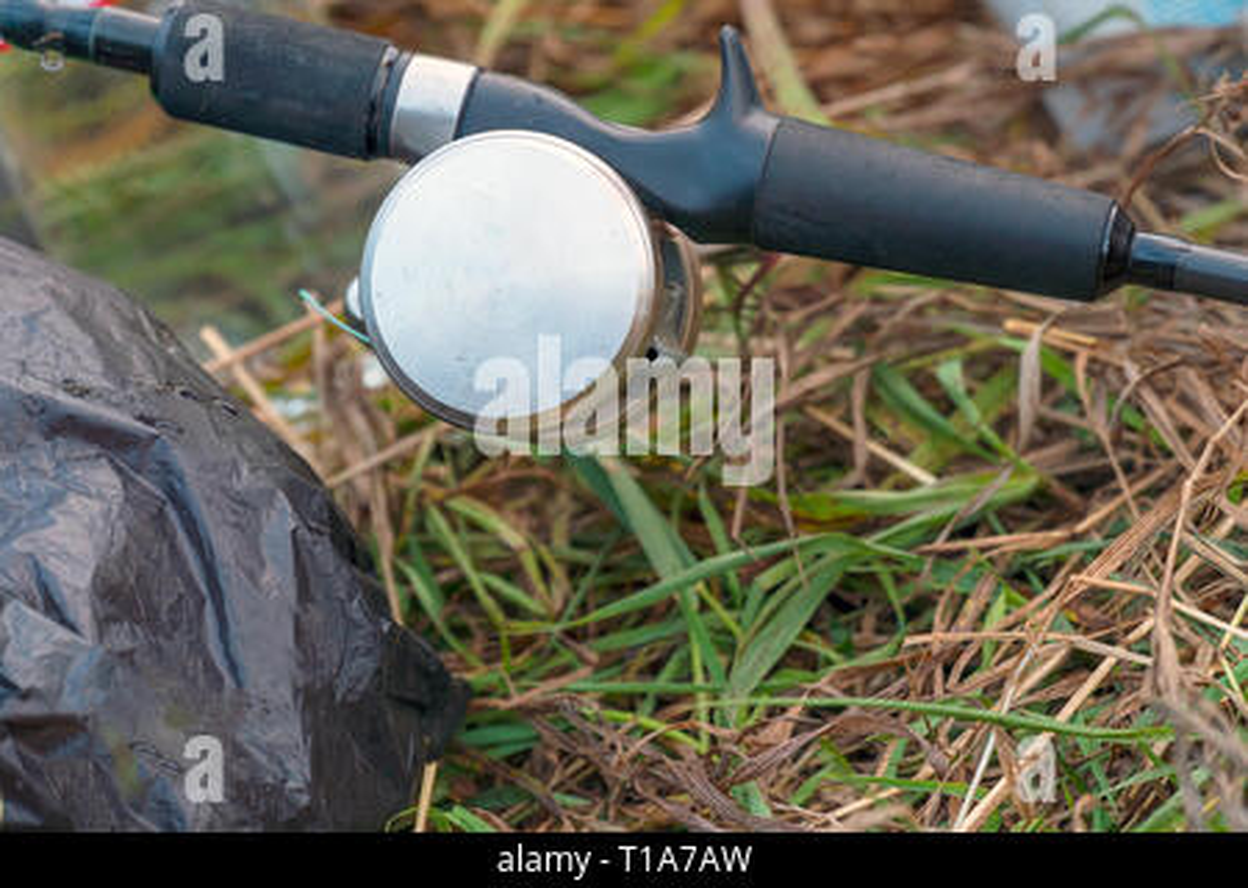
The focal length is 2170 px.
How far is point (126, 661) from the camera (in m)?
0.476
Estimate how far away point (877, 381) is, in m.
0.631
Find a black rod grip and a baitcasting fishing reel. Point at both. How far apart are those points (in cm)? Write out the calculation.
Black rod grip: pixel (927, 215), depth ≈ 50.2 cm
Baitcasting fishing reel: pixel (520, 281), depth ≈ 49.3 cm
Gap across the image ≈ 9.5 cm
Depth gap = 50.2 − 49.3 = 0.9 cm
Total distance = √(gap across the image² + depth gap²) = √(9.5² + 0.9²) = 9.5 cm
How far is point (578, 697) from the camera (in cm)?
57.0
